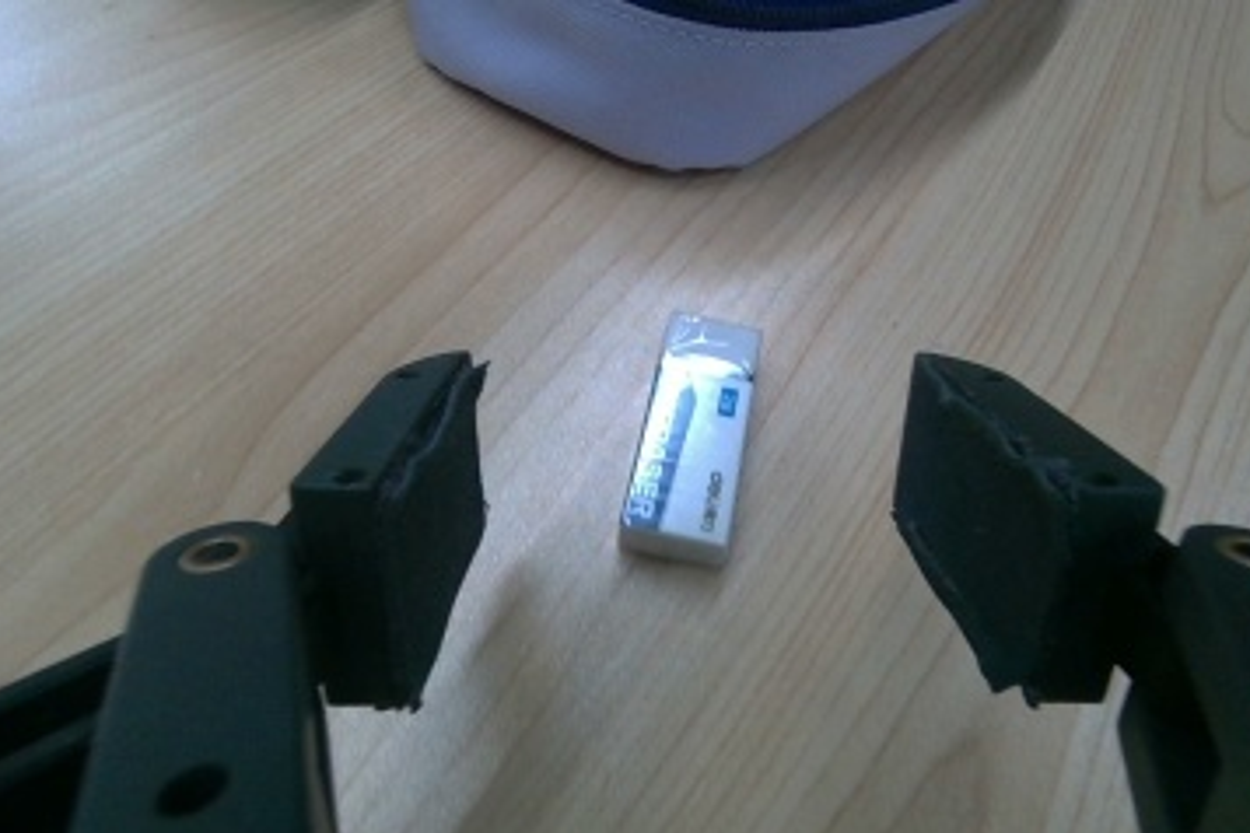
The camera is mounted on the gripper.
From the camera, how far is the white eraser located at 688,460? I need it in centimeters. The depth is 13 cm.
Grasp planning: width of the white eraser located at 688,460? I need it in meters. About 0.02 m.
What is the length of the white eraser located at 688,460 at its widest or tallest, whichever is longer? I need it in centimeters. 4 cm or so.
